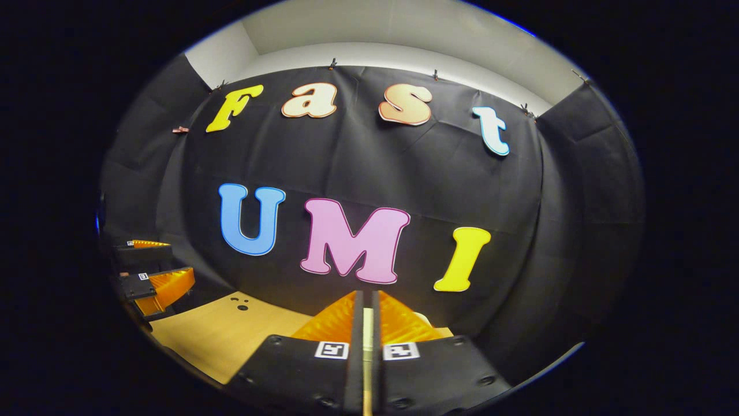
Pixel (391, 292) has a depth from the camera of 0.63 m.
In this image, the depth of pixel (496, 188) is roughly 0.58 m.
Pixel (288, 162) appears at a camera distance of 0.57 m.
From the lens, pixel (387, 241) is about 0.60 m away.
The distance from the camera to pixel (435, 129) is 0.58 m.
